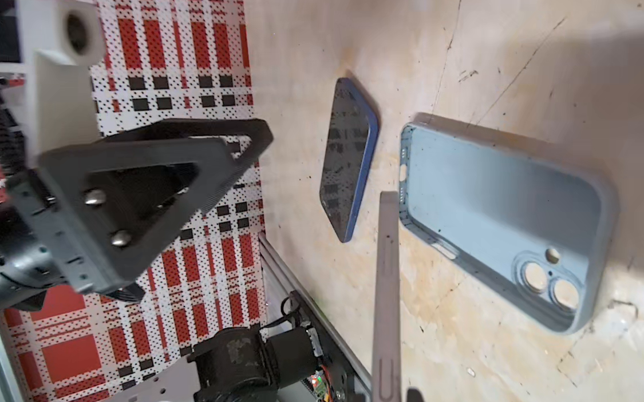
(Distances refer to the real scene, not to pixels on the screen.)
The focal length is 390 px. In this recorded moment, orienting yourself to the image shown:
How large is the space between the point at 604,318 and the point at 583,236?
0.035 meters

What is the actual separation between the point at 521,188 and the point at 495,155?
0.075 feet

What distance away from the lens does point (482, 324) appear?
0.755ft

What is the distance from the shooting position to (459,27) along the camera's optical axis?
210mm

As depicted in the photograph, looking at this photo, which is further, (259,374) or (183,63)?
(183,63)

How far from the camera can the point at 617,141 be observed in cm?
13.9

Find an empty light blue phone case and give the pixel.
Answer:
(501, 221)

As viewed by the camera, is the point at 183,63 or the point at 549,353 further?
the point at 183,63

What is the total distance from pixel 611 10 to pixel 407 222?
0.591 feet

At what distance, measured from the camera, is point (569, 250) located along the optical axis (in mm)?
166

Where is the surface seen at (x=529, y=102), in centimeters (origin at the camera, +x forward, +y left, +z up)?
(17.5, -10.2, 4.5)

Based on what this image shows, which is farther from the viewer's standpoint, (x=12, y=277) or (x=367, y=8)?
(x=367, y=8)

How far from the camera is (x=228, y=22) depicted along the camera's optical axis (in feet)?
2.264

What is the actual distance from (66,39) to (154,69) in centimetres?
48.1

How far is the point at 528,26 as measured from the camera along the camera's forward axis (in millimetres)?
169

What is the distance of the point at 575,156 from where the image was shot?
0.516ft

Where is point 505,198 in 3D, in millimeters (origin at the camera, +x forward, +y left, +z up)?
(197, -101, 1)

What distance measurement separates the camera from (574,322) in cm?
16.4
